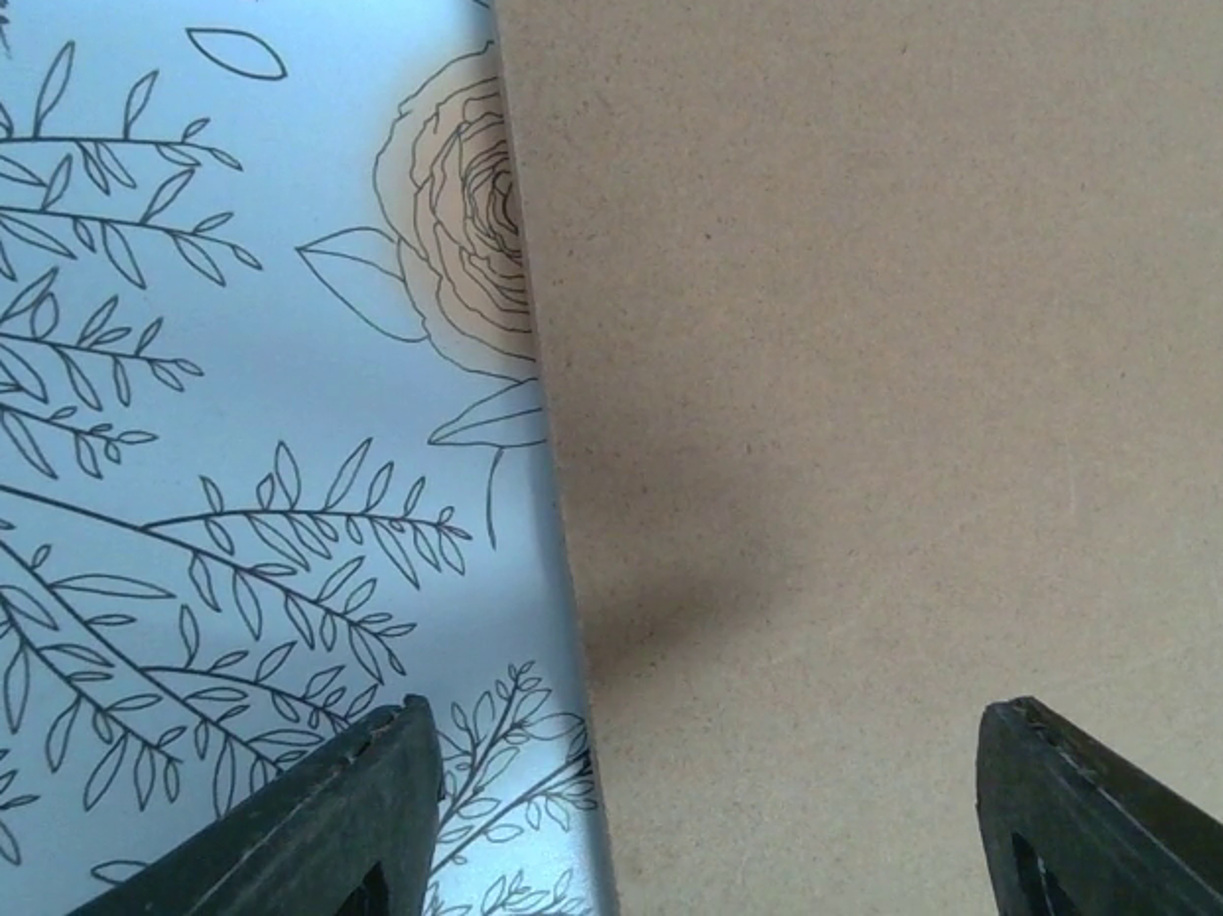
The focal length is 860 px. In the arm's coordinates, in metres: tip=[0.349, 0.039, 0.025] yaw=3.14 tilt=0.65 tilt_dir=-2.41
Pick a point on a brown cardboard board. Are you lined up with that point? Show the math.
Brown cardboard board: pixel (1025, 255)
Going straight down, the gripper lands at: (642, 707)
Error right in the picture ~ 0.072 m
Error up in the picture ~ 0.063 m
Picture right, in the arm's axes = (cos(yaw), sin(yaw)) = (cos(3.14), sin(3.14)) = (-1.000, 0.002)
Picture up, in the arm's axes = (-sin(yaw), cos(yaw)) = (-0.002, -1.000)
Move = error right * picture right + error up * picture up = 0.072 * (-1.000, 0.002) + 0.063 * (-0.002, -1.000) = (-0.072, -0.063) m
Target = tip + move = (0.349, 0.039) + (-0.072, -0.063) = (0.277, -0.024) m
Distance to move = sqrt((-0.072)**2 + (-0.063)**2) = 0.096 m
Lined up (within 0.02 m)? 0.096 >= 0.02, so no
